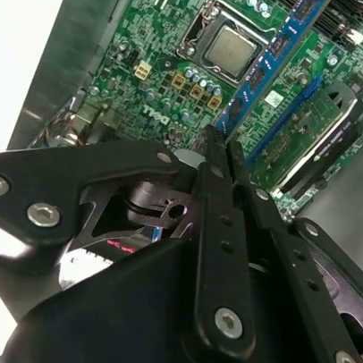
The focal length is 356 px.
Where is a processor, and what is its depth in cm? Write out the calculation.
Position in the image: (230, 47)
Endpoints: (213, 41), (248, 64)
Span in the image = √((248 − 213)² + (64 − 41)²) = 42 px
Actual span ≈ 3.5 cm
Distance = focal length × actual span / span in the image = 356 × 3.5 / 42 = 29.7 cm
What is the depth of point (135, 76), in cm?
30.7
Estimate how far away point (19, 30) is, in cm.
15.4
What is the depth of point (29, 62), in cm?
16.1
